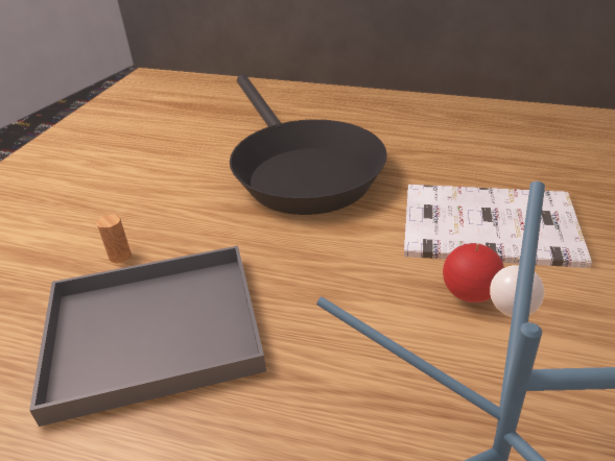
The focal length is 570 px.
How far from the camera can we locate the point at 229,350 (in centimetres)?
62.4

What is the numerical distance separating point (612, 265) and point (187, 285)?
0.531 meters

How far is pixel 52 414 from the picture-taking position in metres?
0.563

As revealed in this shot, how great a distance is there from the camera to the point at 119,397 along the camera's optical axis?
0.571 metres

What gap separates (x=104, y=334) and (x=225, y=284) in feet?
0.480

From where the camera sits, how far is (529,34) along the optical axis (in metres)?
1.007

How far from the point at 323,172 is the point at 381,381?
410 millimetres

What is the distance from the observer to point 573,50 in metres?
0.999

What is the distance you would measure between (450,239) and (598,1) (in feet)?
1.779

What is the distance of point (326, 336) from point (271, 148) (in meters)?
0.416

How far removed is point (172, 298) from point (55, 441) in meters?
0.199

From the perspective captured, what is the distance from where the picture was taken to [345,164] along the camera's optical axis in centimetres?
92.3

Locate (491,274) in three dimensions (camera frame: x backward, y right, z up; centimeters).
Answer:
(-62.1, 20.3, -4.9)

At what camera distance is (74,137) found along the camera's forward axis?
1061 mm

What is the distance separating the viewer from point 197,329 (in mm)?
653

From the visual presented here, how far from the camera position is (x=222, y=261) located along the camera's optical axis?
73.8cm

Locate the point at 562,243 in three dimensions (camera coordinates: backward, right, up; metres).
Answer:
(-0.720, 0.329, -0.017)

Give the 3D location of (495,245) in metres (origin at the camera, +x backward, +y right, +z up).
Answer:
(-0.725, 0.243, -0.020)
